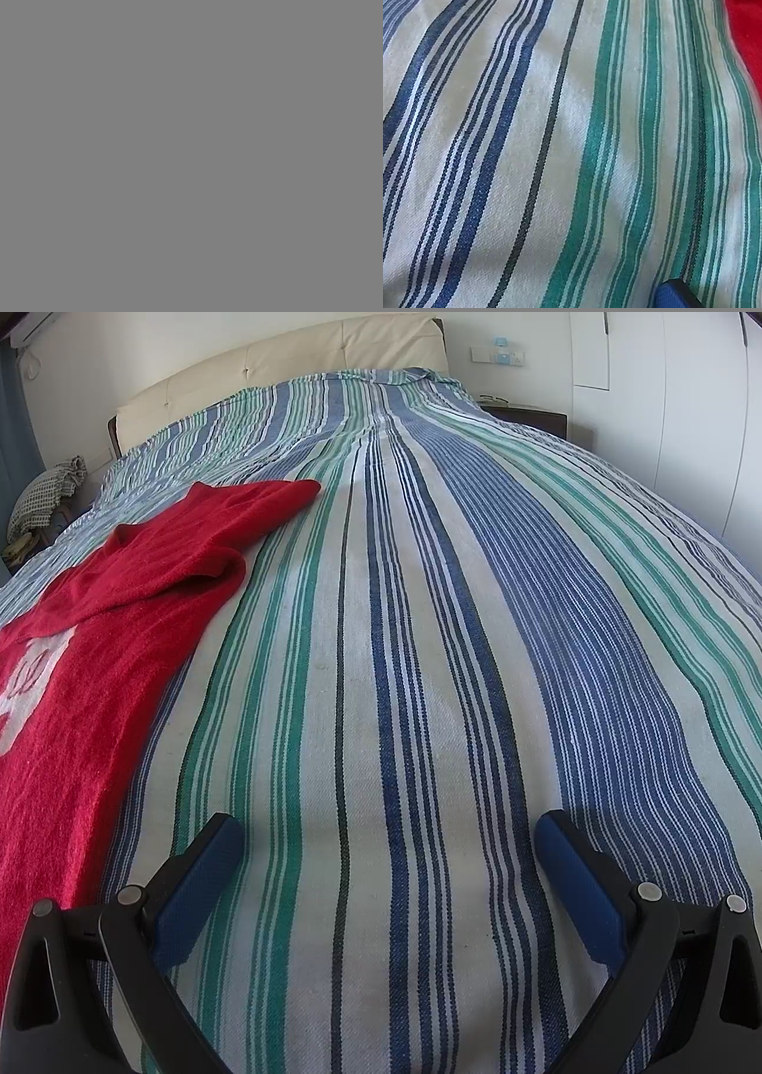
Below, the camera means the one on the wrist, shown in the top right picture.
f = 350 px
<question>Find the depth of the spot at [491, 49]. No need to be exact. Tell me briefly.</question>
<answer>13 cm.</answer>
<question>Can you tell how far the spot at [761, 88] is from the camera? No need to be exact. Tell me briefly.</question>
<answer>Looks like 15 cm.</answer>
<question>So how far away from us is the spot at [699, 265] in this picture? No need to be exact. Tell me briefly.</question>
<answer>Close to 10 cm.</answer>
